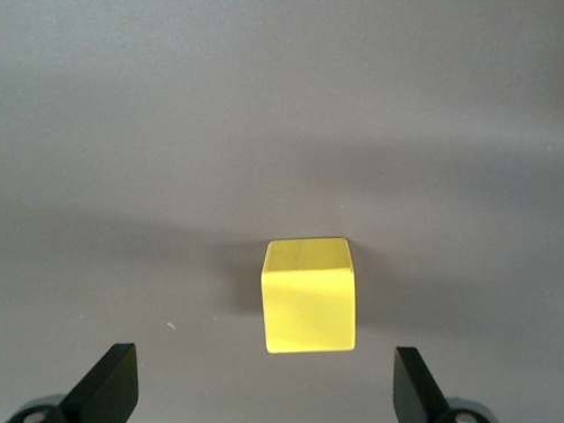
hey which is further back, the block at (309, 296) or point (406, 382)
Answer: block at (309, 296)
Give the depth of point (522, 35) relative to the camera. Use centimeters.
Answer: 23.7
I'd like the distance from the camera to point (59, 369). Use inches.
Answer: 12.5
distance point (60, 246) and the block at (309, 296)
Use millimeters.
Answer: 170
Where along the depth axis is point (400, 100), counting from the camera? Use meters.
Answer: 0.251
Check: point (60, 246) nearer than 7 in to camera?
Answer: No.
